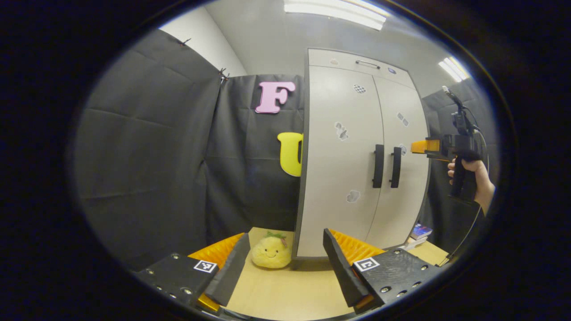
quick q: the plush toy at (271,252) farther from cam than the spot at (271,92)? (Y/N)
N

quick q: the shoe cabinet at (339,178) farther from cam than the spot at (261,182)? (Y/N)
N

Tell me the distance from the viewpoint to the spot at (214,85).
approximately 61.4 cm

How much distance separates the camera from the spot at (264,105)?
approximately 70.2 cm

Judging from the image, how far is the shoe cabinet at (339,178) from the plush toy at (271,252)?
approximately 37.3 cm

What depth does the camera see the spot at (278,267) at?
approximately 40.0 cm

